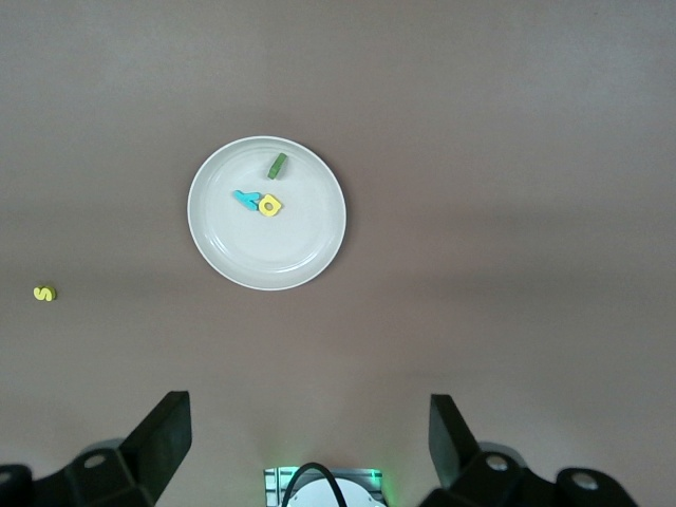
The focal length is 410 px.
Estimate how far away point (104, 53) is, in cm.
47.4
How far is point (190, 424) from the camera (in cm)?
15.4
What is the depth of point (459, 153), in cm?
51.0
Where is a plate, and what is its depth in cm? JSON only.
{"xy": [278, 252], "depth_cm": 54.9}
